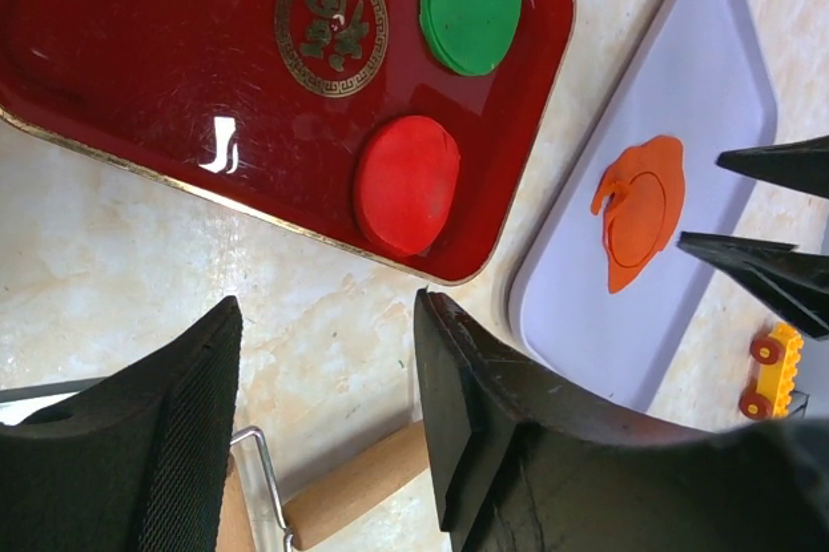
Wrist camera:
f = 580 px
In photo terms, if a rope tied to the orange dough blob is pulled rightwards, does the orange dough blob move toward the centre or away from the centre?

away from the centre

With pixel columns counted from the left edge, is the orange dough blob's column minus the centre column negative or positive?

positive

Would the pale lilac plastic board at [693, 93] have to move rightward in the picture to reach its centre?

no

